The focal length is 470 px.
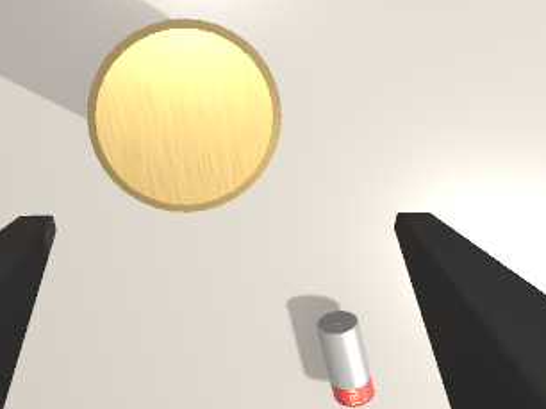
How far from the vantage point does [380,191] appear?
0.310 m

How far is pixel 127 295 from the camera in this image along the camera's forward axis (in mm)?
301

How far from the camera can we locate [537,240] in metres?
0.337

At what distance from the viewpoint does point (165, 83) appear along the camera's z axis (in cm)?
16.6

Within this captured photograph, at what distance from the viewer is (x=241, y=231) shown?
0.302 meters

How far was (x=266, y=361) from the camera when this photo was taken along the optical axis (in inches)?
12.93

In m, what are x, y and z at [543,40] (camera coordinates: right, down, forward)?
(0.167, -0.104, 0.302)

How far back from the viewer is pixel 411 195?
31.4cm

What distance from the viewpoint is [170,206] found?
18.0 cm
